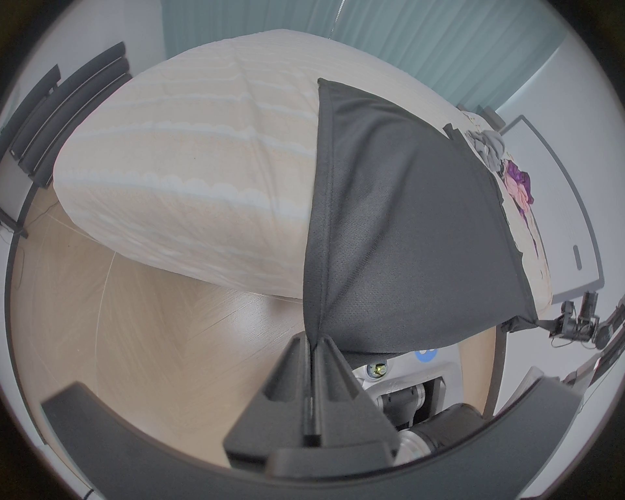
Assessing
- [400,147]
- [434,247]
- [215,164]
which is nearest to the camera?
[215,164]

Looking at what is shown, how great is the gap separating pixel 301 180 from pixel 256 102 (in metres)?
0.150

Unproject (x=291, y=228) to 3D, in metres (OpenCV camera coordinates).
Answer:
(-0.018, -0.020, 0.153)

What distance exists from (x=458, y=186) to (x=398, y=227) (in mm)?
201

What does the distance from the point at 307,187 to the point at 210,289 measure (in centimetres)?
48.0

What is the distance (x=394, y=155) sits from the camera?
0.681 ft

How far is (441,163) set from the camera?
0.239 metres

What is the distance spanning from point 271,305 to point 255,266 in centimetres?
33.5

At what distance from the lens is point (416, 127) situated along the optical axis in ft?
0.882

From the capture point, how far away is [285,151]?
0.528ft

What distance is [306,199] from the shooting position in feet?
0.499

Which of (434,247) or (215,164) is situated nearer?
(215,164)

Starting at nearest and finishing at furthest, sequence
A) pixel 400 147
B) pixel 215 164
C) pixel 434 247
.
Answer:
1. pixel 215 164
2. pixel 434 247
3. pixel 400 147

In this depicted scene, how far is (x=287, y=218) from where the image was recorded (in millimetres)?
149

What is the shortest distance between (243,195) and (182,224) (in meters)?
0.077

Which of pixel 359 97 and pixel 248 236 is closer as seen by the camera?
pixel 248 236

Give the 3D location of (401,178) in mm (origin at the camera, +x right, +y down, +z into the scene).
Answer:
(116, -93, 193)

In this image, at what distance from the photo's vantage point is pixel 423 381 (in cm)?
27.9

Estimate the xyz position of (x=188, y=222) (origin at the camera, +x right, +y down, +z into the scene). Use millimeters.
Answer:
(-123, -28, 145)

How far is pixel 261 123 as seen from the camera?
0.167 m

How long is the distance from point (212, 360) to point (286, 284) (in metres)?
0.401

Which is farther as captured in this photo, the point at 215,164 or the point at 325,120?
the point at 325,120

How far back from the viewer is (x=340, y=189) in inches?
6.17
